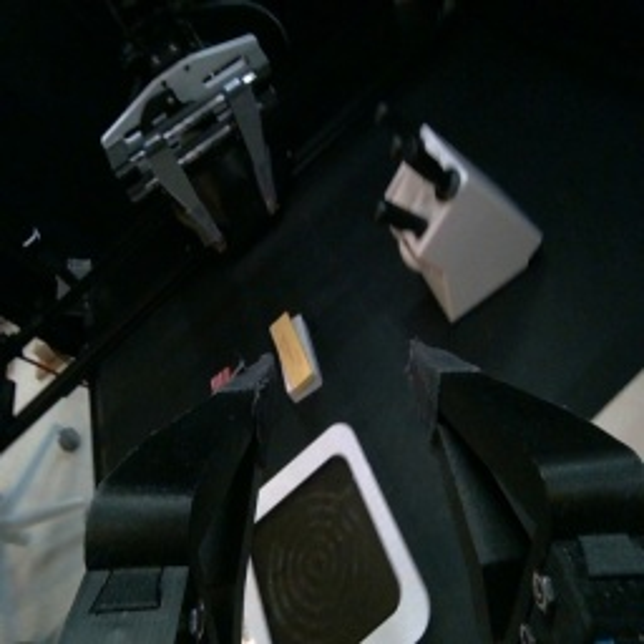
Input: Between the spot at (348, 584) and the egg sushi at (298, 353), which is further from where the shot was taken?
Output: the egg sushi at (298, 353)
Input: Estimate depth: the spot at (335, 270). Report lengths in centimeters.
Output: 53.2 cm
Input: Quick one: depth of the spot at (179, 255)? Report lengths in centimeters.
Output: 72.5 cm
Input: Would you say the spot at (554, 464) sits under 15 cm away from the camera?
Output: yes
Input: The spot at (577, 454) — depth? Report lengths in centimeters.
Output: 7.5 cm
